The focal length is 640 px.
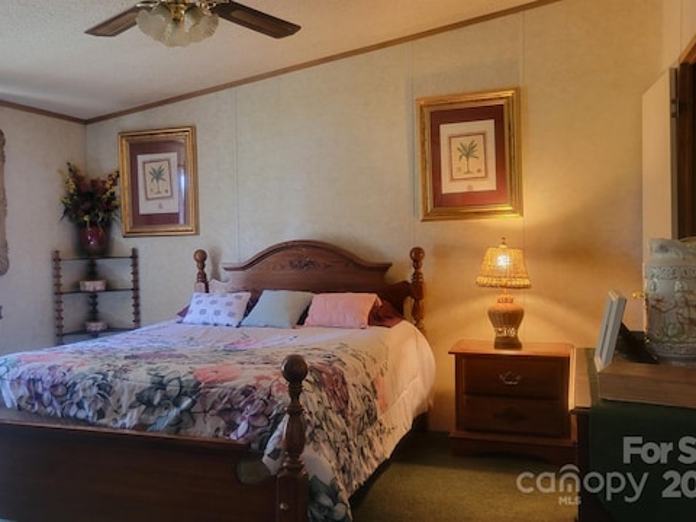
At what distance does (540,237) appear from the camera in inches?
162

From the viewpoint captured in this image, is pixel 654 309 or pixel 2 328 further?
pixel 2 328

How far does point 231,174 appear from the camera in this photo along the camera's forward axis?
4771 millimetres

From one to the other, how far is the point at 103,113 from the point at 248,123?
1248 mm

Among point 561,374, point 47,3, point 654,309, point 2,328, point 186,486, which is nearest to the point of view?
point 654,309

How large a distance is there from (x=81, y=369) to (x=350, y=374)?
117 cm

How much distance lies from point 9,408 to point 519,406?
264 cm

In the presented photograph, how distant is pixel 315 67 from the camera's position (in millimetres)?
4549

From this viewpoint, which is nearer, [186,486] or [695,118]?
[186,486]

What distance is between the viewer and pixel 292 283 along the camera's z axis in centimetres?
451

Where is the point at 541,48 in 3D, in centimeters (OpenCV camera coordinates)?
(121, -133, 409)

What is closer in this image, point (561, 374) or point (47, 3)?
point (47, 3)

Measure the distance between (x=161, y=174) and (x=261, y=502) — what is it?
327 cm

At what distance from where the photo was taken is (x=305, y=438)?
225 cm

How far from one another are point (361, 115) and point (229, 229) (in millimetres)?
1299

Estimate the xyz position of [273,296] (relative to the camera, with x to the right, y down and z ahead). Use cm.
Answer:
(-50, 24, 427)

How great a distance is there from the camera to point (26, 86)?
4.07m

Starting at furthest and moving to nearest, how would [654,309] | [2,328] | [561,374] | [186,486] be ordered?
[2,328] → [561,374] → [186,486] → [654,309]

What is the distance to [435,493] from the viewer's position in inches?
128

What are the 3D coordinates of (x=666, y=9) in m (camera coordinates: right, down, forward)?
(1.79, -1.42, 3.73)

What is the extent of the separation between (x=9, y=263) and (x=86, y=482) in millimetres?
2512

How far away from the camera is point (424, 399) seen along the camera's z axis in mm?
4025

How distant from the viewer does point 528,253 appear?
4137mm
